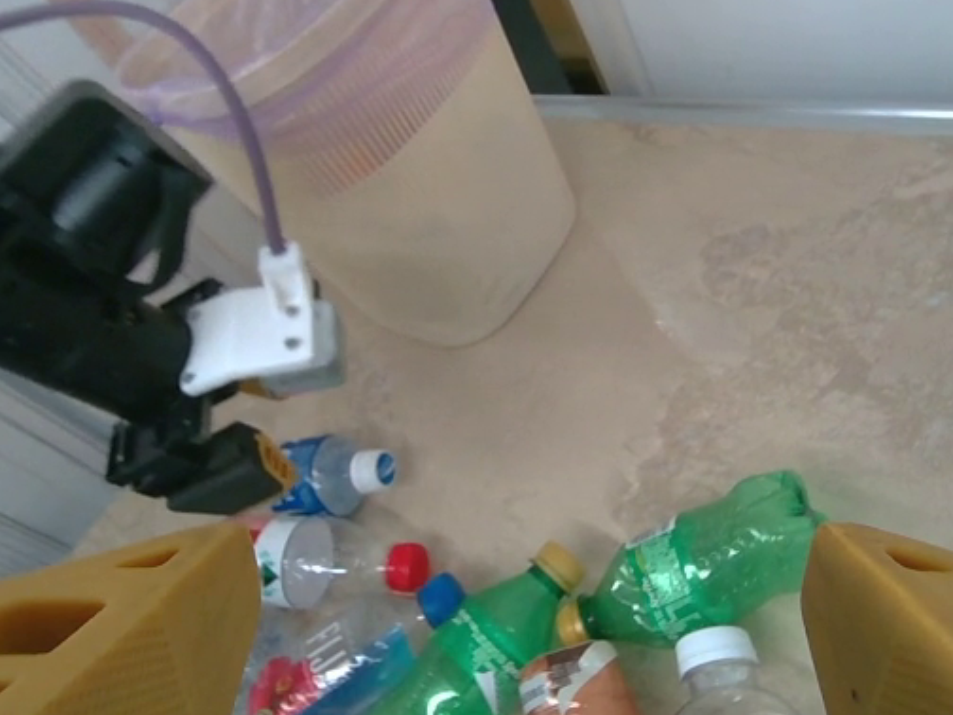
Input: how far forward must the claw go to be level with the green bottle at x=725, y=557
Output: Approximately 8.4 in.
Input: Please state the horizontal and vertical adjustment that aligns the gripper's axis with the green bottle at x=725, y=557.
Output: It's 4.0 in to the right and 8.9 in down in the gripper's frame.
